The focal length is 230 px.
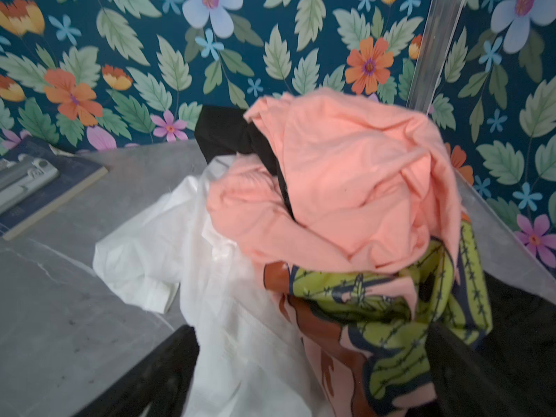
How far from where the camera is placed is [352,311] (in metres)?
0.149

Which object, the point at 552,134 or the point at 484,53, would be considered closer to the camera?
the point at 552,134

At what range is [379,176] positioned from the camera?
0.163 meters

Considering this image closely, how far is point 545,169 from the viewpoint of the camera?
0.226m

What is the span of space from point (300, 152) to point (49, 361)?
0.263 metres

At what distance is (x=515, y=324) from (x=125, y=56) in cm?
55.2

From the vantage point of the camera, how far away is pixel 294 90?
0.418 m

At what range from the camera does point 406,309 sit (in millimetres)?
137

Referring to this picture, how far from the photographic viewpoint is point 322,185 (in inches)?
6.97

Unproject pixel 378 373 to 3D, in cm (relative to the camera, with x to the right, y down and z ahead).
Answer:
(5.6, 8.5, 12.5)

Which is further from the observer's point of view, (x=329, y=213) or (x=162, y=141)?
(x=162, y=141)

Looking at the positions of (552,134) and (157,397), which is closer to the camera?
(157,397)

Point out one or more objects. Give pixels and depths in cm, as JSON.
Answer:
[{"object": "cloth", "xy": [214, 281], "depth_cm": 20.4}, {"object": "black garment", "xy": [225, 133], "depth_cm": 25.1}, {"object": "peach-pink garment", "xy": [351, 181], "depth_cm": 17.0}]

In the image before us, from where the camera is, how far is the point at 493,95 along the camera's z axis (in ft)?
0.909

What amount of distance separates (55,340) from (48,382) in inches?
1.30

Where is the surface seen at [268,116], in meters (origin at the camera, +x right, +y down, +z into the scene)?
(-0.007, -0.080, 0.215)

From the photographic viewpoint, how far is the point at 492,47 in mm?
268

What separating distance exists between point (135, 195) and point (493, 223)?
0.451m
